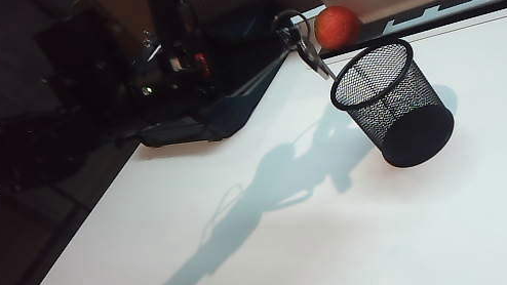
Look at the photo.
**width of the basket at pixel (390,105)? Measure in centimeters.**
approximately 7.9 cm

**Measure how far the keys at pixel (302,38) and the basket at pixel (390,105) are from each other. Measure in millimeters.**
approximately 102 mm

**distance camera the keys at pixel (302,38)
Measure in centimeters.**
approximately 41.0 cm

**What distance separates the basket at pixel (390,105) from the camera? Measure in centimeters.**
approximately 43.3 cm

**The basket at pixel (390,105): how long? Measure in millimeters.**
approximately 130 mm

